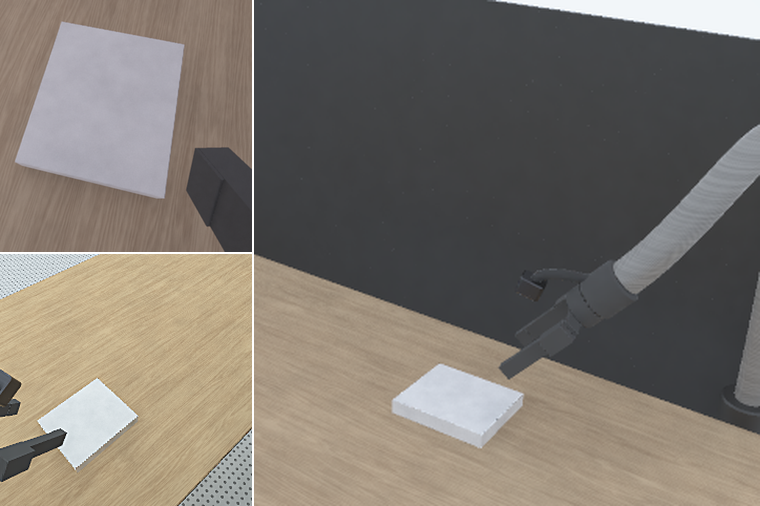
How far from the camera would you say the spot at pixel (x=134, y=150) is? 19.9 cm
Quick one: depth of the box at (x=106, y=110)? 20.6 cm
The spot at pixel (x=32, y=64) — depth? 23.5 cm
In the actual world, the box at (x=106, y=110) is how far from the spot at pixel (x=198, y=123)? 9.5 cm
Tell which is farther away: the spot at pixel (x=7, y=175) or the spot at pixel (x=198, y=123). The spot at pixel (x=198, y=123)
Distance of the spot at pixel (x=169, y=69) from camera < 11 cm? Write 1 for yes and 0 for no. 0
